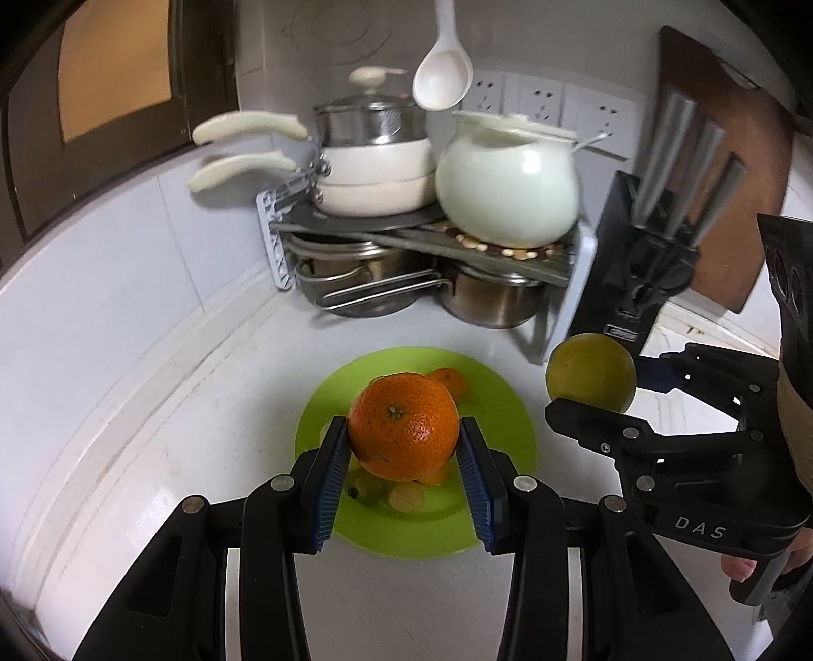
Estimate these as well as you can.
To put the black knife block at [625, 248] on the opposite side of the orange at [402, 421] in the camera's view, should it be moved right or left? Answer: left
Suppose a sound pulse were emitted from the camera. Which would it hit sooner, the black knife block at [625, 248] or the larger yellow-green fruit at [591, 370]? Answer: the larger yellow-green fruit
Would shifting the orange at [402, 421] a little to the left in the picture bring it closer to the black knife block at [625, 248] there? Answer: no
